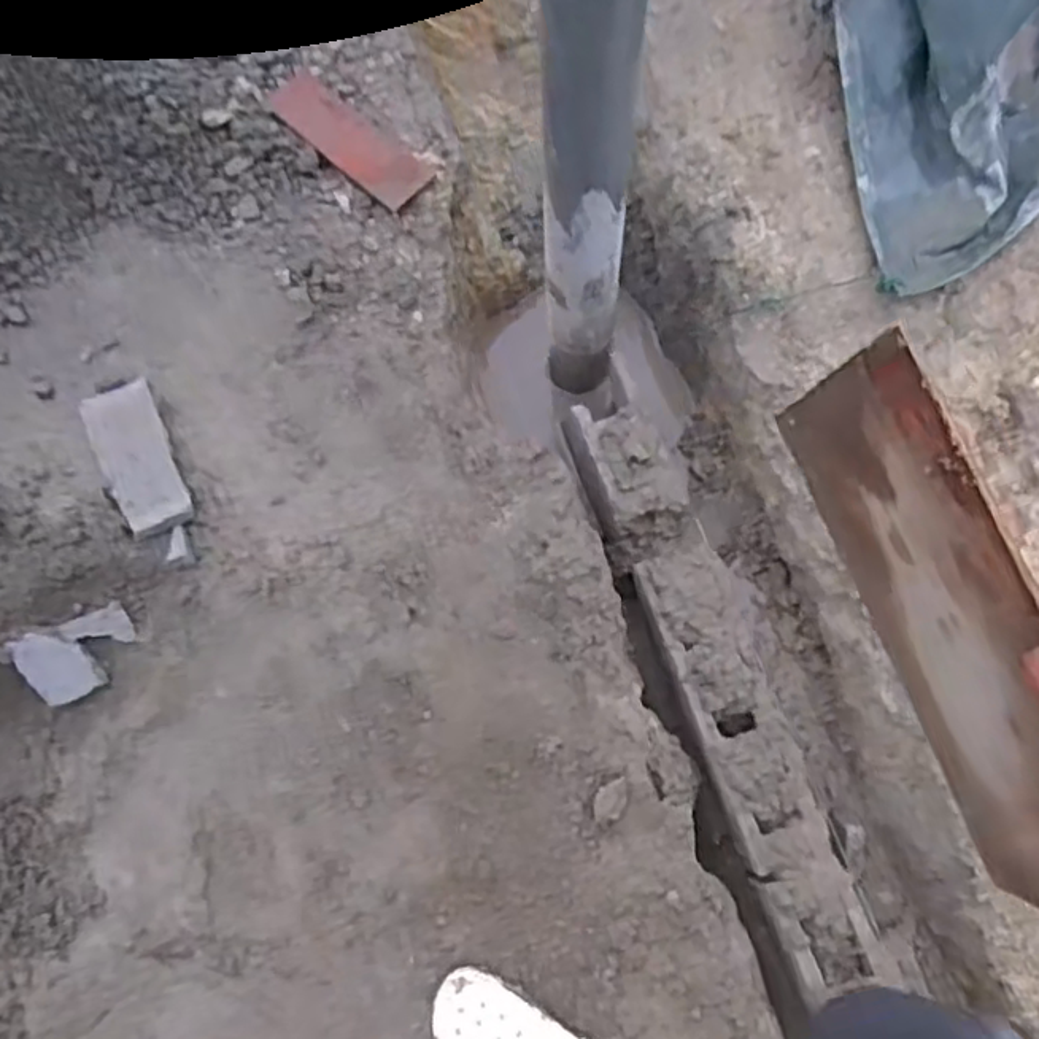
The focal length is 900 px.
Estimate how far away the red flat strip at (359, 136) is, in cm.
125.6
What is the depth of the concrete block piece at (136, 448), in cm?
115.1
